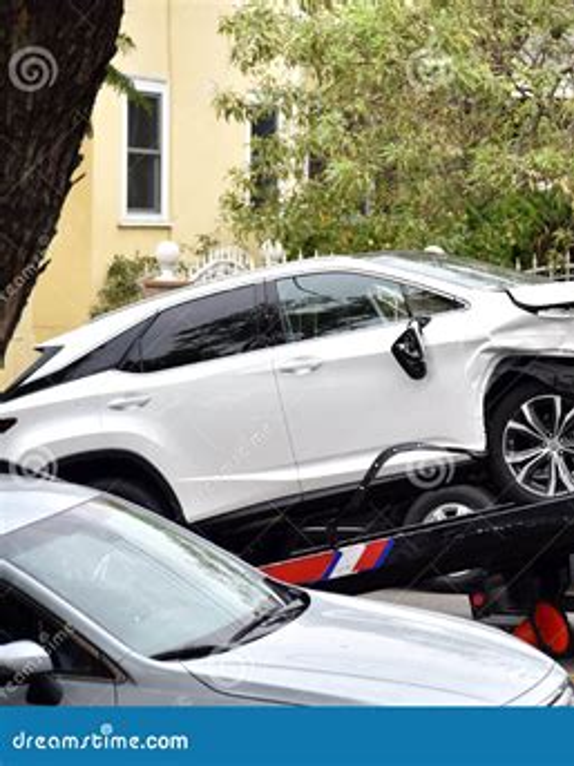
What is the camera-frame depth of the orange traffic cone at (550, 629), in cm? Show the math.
Opposite edges: (544, 600), (559, 656)
Real span across the view ~ 32.2 cm
Span in the image = sqrt((559 - 544)**2 + (656 - 600)**2) = 58 px
Focal length ~ 2000 px
Distance from the camera = focal length * real span / span in the image = 2000 * 32.2 / 58 = 1110.3 cm
